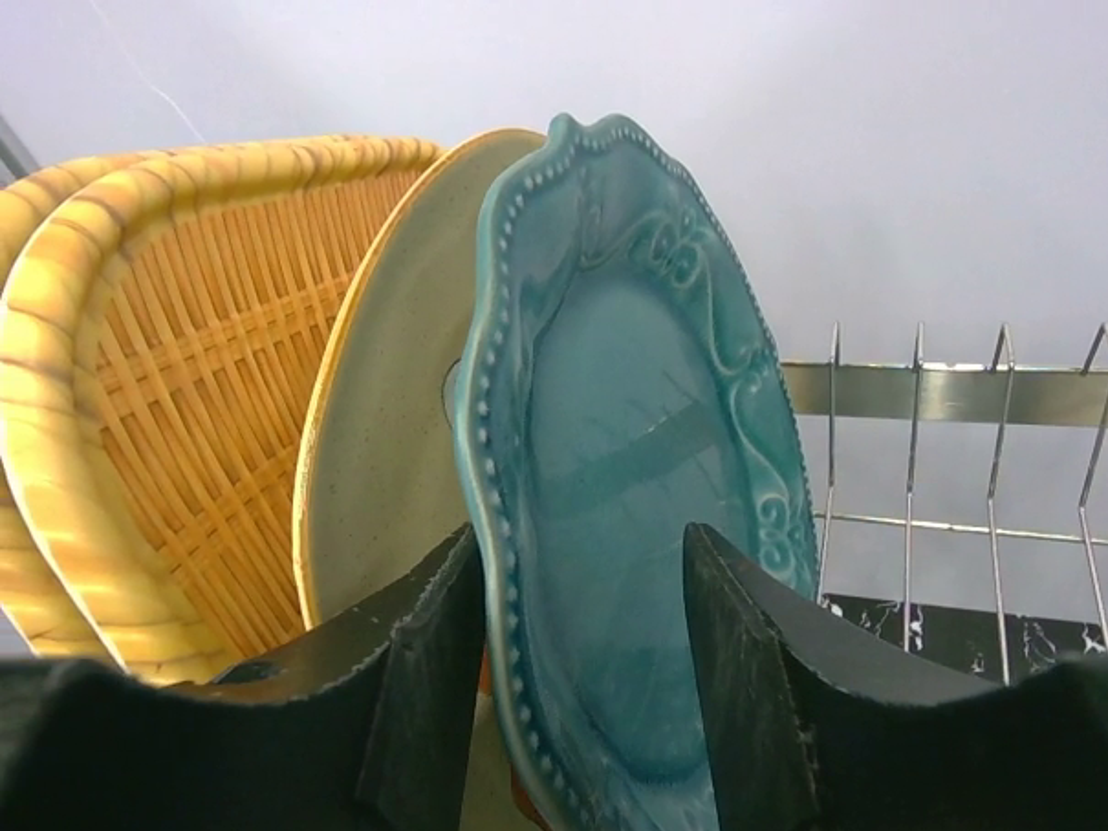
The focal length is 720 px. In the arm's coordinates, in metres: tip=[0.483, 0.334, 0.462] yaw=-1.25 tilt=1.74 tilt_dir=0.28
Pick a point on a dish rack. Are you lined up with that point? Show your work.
Dish rack: pixel (1105, 398)
Where the gripper would land if it went straight down: (584, 540)
Gap right in the image ~ 0.177 m
Gap up in the image ~ 0.111 m
Image right, in the arm's axes = (cos(yaw), sin(yaw)) = (cos(-1.25), sin(-1.25)) = (0.315, -0.949)
Image up, in the arm's axes = (-sin(yaw), cos(yaw)) = (0.949, 0.315)
Move = gap right * image right + gap up * image up = 0.177 * (0.315, -0.949) + 0.111 * (0.949, 0.315) = (0.161, -0.133) m
Target = tip + move = (0.483, 0.334) + (0.161, -0.133) = (0.644, 0.201) m
Length of the move = sqrt(0.161**2 + (-0.133)**2) = 0.209 m
Lined up (within 0.02 m)? 0.209 >= 0.02, so no
